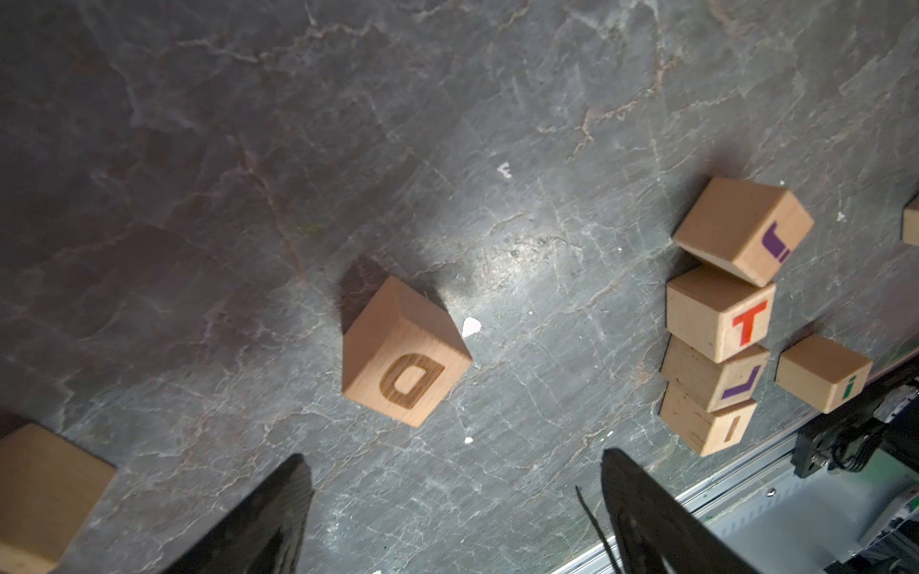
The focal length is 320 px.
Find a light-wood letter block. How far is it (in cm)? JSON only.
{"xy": [407, 353], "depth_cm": 9.5}
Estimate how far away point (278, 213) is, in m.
0.10
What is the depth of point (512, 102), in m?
0.10
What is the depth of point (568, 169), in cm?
11.9
